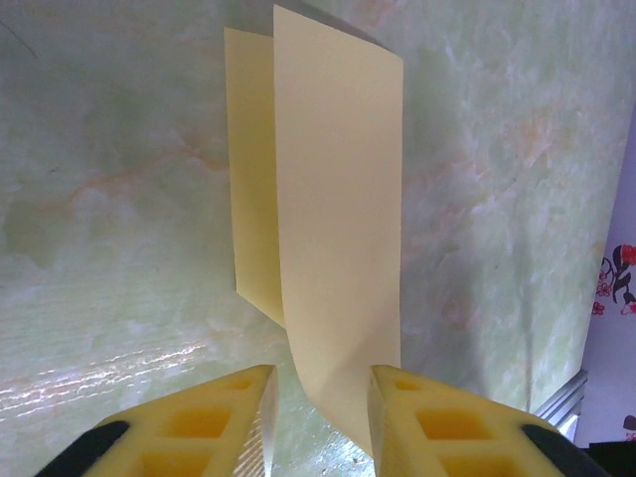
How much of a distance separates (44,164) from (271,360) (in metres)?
0.12

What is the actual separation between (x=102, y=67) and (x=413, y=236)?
7.03 inches

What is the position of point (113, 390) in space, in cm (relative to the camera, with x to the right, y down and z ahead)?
(-7.1, 5.3, 13.5)

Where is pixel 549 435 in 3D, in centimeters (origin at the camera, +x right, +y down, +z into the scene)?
(3.6, 3.1, 6.1)

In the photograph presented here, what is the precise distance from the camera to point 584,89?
385 millimetres

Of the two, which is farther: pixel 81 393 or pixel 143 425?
pixel 81 393

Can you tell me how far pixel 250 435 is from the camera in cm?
6.6

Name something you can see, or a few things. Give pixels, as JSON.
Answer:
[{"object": "paper", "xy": [338, 199]}]

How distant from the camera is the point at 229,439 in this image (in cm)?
6.1

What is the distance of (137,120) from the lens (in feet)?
0.41

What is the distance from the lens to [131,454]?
0.188ft

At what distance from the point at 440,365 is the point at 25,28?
0.29 metres

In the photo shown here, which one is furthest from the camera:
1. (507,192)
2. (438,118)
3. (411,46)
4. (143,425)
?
(507,192)

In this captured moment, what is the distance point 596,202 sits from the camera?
48.1 cm

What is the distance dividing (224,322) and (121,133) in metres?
0.08

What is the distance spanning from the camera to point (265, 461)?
0.267 ft

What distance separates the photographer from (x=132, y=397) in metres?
0.14

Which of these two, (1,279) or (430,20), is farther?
(430,20)
